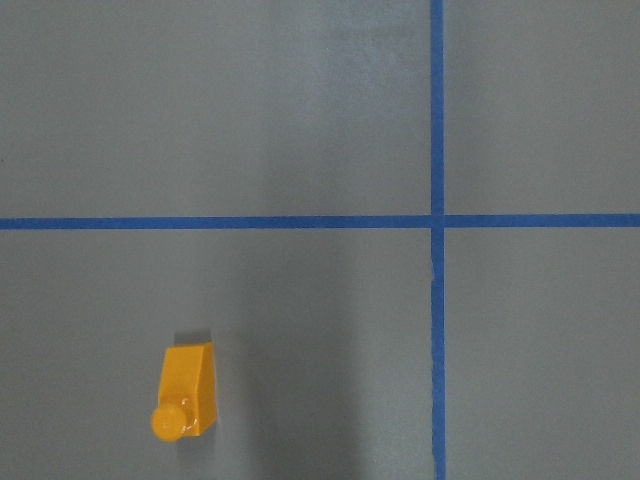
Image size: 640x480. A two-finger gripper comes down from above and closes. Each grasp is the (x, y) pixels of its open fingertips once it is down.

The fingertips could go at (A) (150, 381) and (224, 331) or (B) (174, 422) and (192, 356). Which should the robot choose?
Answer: A

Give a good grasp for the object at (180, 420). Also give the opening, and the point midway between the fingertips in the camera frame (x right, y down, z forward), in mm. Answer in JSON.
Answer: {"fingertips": [[151, 391], [216, 387]], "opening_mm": 52, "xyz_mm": [-104, 115, 351]}

